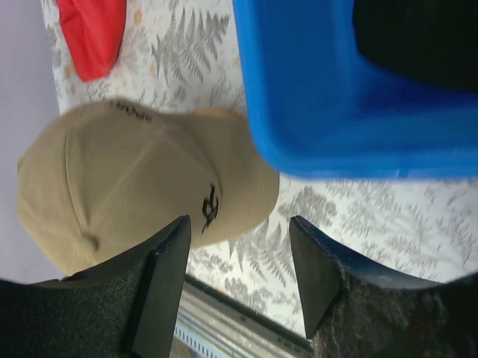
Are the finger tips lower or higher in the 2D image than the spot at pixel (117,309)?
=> The finger tips are higher in the 2D image.
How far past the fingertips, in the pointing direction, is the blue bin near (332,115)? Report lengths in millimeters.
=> Approx. 128mm.
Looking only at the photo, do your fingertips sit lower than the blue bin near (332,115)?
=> Yes.
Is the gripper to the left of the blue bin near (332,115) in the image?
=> yes
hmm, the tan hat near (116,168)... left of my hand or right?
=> From what I can see, left.
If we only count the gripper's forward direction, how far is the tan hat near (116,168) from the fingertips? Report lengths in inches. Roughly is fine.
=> 3in or so.
